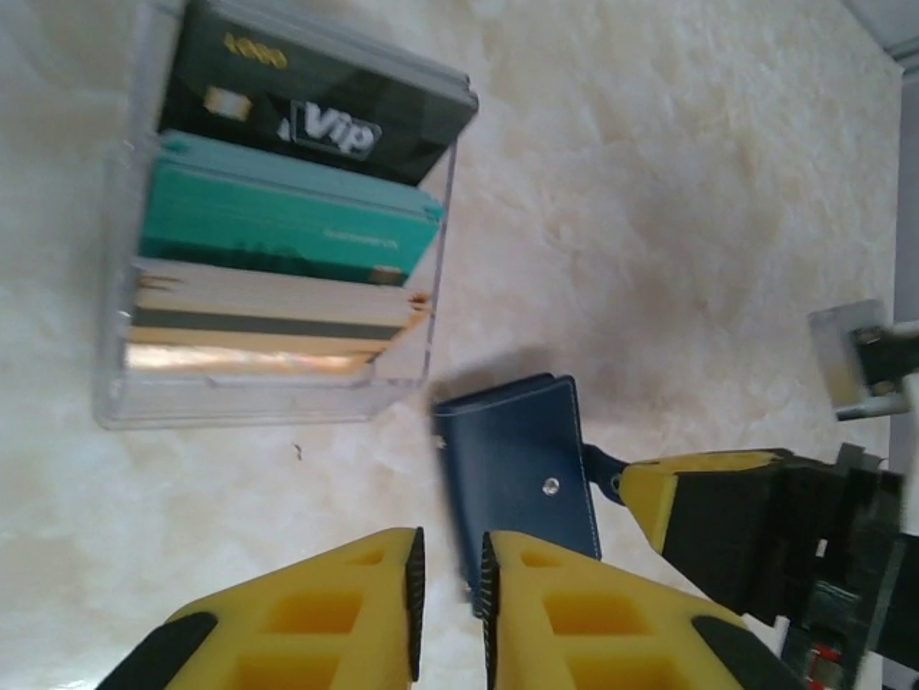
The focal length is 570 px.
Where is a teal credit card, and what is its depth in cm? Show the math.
Pixel: (227, 204)
Edge pixels: (150, 192), (433, 238)
Apparent span = √((433 - 150)² + (238 - 192)²) = 287 px
True span ≈ 8.9 cm
Distance = focal length × true span / apparent span = 570 × 8.9 / 287 = 17.7 cm
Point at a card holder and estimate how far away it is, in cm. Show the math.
Pixel: (519, 466)
Edge pixels: (451, 510), (620, 462)
Apparent span = √((620 - 451)² + (510 - 462)²) = 176 px
True span ≈ 8.6 cm
Distance = focal length × true span / apparent span = 570 × 8.6 / 176 = 27.9 cm
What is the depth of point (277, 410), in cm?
22.4
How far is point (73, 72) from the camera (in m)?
0.19
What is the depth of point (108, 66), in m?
0.19
